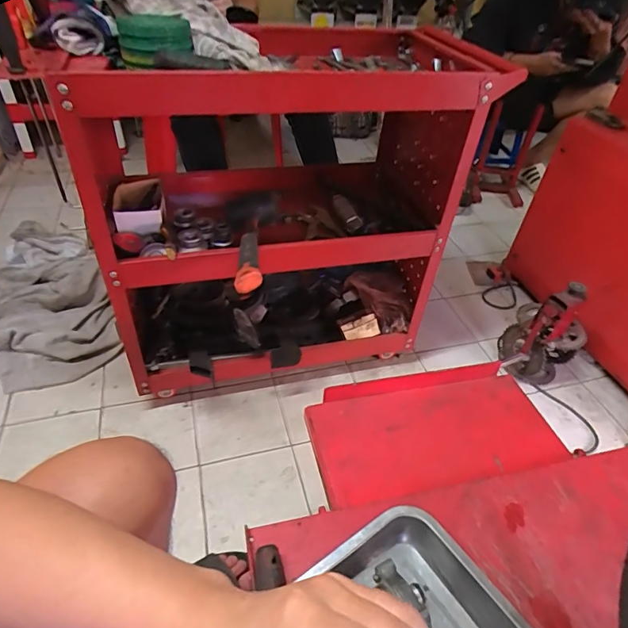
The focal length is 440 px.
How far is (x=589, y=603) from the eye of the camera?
0.48 meters

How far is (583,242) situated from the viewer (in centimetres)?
126.9

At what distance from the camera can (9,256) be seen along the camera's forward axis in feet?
4.26

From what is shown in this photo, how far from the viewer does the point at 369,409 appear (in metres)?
0.67

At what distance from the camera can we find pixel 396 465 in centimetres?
59.8

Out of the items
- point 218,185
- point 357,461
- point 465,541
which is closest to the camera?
point 465,541

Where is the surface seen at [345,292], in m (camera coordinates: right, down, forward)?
(0.079, -0.053, 1.110)

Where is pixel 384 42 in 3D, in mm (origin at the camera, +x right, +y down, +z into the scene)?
(150, -578, 943)

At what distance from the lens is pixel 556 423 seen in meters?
1.05

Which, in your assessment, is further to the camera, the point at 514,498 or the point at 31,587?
the point at 514,498

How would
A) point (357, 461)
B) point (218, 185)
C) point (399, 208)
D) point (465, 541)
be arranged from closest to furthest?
point (465, 541) → point (357, 461) → point (399, 208) → point (218, 185)

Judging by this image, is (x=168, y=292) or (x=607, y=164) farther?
(x=607, y=164)

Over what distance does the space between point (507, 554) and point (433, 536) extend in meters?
0.10

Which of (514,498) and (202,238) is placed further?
(202,238)

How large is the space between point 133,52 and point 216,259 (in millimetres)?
333

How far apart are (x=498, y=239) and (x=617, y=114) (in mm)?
549

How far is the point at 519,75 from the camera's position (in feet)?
2.40

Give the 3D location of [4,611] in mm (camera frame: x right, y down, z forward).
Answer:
(-188, 181, 271)

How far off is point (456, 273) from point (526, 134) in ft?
2.92

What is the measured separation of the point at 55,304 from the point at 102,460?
3.081 ft

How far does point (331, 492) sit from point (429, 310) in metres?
0.86

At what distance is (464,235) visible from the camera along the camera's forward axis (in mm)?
1660

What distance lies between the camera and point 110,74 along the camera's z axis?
520mm
